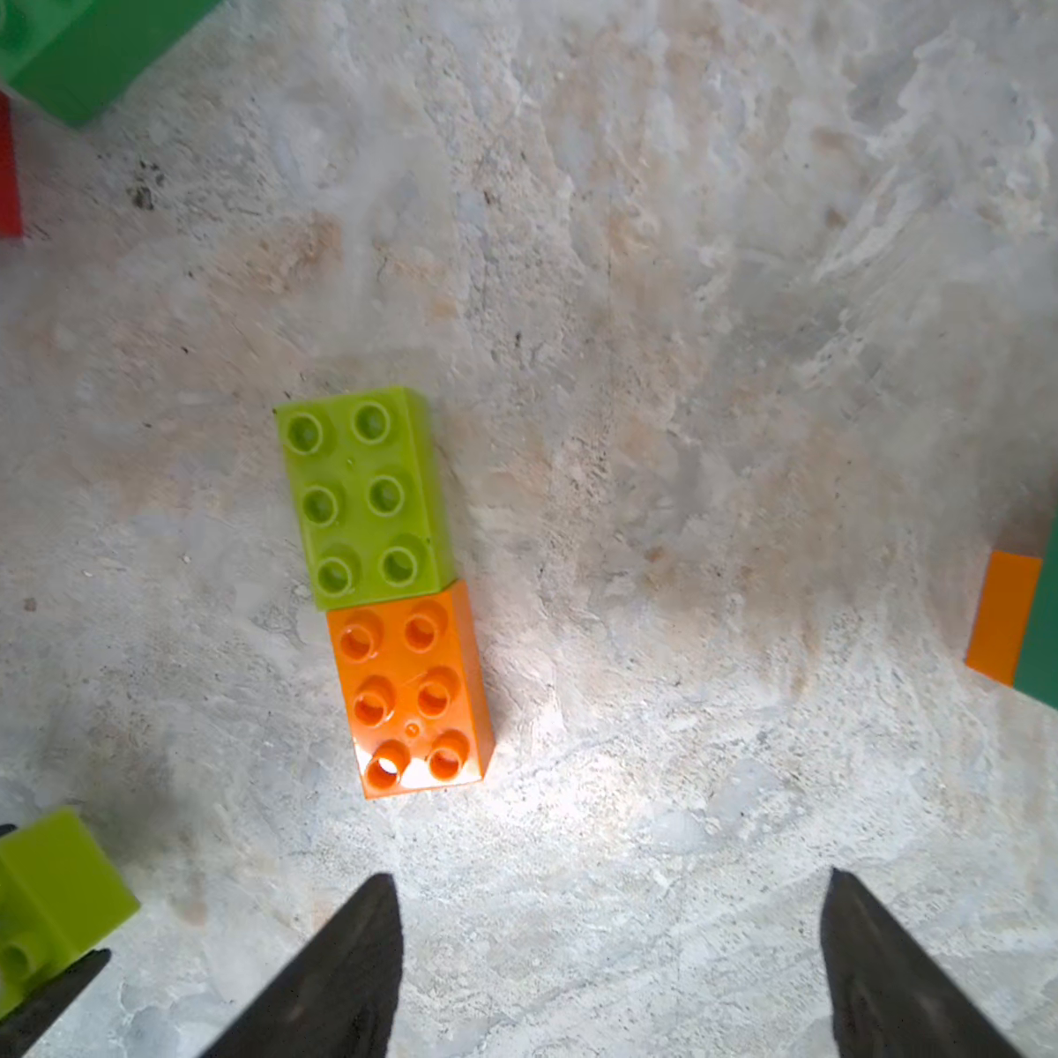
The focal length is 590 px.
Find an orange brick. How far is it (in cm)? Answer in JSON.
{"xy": [413, 690], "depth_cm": 14.9}
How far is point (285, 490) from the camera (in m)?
0.165
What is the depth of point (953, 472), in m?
0.166
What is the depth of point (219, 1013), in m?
0.185
